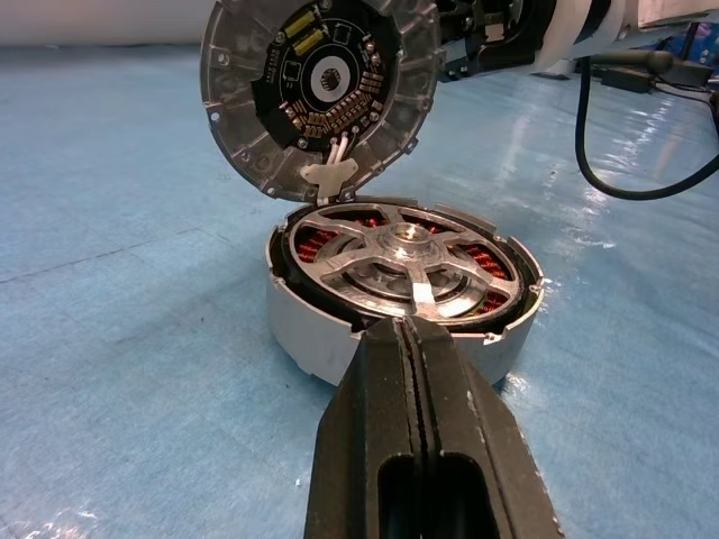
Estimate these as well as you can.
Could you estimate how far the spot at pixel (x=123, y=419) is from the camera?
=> About 12.4 centimeters from the camera.
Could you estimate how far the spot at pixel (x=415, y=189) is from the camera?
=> About 29.1 centimeters from the camera.
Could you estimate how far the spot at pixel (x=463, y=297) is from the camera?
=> About 13.2 centimeters from the camera.
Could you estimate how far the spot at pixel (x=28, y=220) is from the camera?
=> About 20.2 centimeters from the camera.
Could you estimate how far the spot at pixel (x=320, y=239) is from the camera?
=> About 15.8 centimeters from the camera.
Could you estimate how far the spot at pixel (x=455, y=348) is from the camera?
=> About 8.0 centimeters from the camera.
